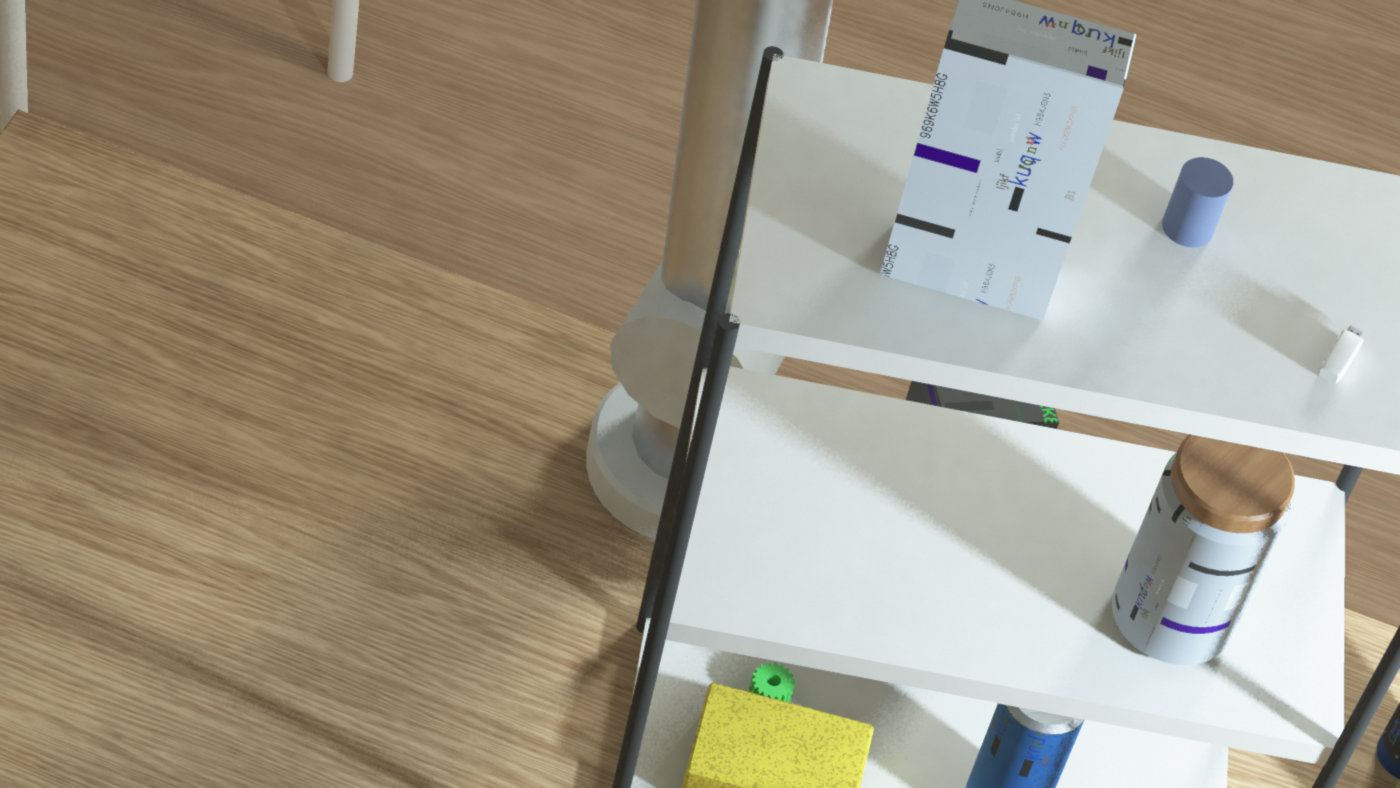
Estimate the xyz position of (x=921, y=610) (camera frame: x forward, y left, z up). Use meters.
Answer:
(1.866, -0.126, -0.123)

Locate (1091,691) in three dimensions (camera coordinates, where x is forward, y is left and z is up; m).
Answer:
(1.848, -0.220, -0.168)

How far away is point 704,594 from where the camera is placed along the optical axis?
6.075 feet

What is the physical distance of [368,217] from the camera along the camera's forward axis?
3489 mm

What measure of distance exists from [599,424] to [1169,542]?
0.549m

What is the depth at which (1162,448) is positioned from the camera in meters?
3.445

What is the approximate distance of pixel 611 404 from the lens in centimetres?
224.3

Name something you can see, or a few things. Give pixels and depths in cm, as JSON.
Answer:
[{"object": "plug", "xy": [1341, 354], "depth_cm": 166.7}, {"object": "box", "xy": [1007, 153], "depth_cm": 158.0}]

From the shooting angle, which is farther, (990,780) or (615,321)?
(615,321)

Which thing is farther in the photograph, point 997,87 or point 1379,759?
point 1379,759

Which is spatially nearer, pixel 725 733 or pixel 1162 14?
pixel 725 733

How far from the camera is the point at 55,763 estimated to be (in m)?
2.047

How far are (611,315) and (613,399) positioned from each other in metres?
1.210

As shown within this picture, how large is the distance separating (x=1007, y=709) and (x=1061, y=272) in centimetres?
40.2

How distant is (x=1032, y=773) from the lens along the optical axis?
2.022m

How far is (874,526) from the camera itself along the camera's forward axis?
1.899 m

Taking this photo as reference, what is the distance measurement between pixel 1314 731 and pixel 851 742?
337mm

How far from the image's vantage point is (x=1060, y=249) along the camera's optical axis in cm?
162.1
